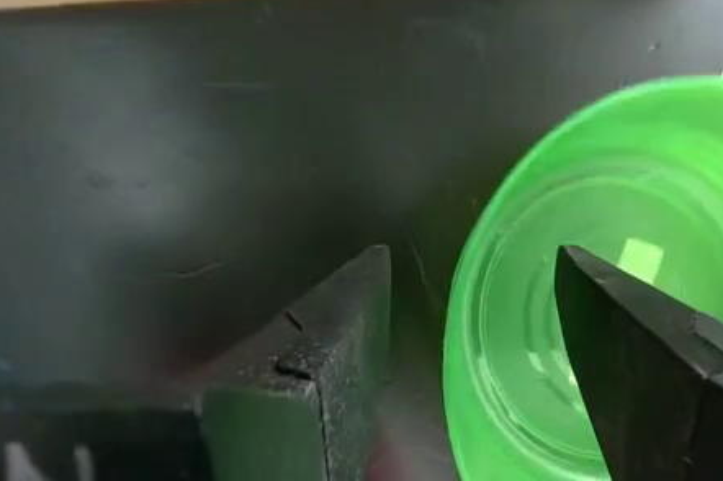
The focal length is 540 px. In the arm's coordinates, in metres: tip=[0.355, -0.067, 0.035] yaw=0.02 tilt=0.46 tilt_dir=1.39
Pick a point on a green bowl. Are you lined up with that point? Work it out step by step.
Green bowl: at (700, 252)
Going straight down, the gripper lands at: (464, 265)
Error right in the image ≈ 0.071 m
Error up in the image ≈ 0.003 m
Image right, in the arm's axes = (cos(yaw), sin(yaw)) = (cos(0.02), sin(0.02)) = (1.000, 0.020)
Image up, in the arm's axes = (-sin(yaw), cos(yaw)) = (-0.020, 1.000)
Move = error right * image right + error up * image up = 0.071 * (1.000, 0.020) + 0.003 * (-0.020, 1.000) = (0.071, 0.004) m
Target = tip + move = (0.355, -0.067) + (0.071, 0.004) = (0.426, -0.063) m
Distance to move = sqrt(0.071^2 + 0.004^2) = 0.071 m
Lined up (within 0.02 m)? 0.071 >= 0.02, so no
